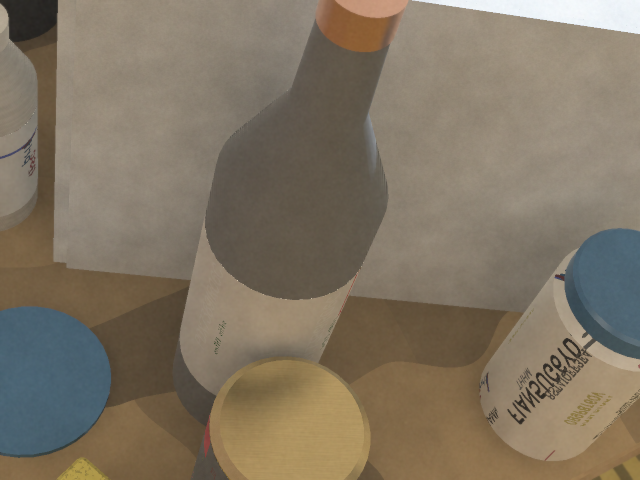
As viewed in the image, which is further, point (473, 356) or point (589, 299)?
point (473, 356)

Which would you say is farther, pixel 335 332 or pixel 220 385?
pixel 335 332

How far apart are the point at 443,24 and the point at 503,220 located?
0.518 ft

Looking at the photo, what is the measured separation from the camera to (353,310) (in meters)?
0.66

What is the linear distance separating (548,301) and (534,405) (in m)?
0.07

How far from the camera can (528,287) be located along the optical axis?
664mm

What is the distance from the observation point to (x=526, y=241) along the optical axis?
0.62 m

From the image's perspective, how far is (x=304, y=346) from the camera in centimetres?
52.6

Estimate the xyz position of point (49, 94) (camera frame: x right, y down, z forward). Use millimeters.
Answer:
(-174, -93, 706)

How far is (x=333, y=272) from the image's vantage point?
47.0 centimetres

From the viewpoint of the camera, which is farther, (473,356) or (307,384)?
(473,356)

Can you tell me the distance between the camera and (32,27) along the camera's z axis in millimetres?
719

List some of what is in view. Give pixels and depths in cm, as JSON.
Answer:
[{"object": "bottle", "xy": [290, 210], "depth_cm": 44.1}]

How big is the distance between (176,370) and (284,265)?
0.17 metres

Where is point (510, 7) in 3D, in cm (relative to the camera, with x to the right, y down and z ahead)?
(8.3, -10.1, 47.7)

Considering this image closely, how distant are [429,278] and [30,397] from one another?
0.24m

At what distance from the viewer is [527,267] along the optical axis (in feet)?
2.12

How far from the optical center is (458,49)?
0.49 m
